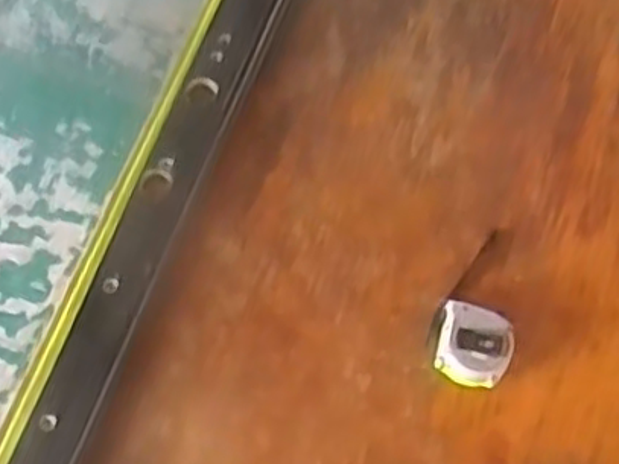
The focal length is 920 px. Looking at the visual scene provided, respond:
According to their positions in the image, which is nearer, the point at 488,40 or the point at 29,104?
the point at 488,40

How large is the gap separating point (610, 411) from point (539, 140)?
24.7cm

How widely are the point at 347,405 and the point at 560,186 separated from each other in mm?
275

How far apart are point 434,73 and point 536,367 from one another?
28.5cm

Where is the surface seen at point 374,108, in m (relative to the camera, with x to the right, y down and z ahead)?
(0.058, -0.110, 0.830)

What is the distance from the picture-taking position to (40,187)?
1633mm

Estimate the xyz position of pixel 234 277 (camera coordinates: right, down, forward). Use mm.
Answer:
(-61, 37, 750)

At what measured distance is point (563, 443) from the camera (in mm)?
708

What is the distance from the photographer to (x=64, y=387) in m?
0.692

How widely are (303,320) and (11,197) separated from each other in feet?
3.396

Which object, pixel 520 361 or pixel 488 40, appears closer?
pixel 520 361

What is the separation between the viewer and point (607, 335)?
2.459 feet

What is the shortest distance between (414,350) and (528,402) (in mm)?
95

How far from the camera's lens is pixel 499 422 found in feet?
2.320

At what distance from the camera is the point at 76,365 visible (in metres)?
0.701

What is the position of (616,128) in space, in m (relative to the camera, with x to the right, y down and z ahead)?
(0.274, -0.092, 0.844)

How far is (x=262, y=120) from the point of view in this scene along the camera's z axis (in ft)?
2.660

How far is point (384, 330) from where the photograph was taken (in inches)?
29.00

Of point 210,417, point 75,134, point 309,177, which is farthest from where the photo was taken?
point 75,134

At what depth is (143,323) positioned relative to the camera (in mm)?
725

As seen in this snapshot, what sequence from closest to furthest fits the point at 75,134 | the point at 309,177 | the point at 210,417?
the point at 210,417, the point at 309,177, the point at 75,134

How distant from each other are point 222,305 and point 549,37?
0.404 metres
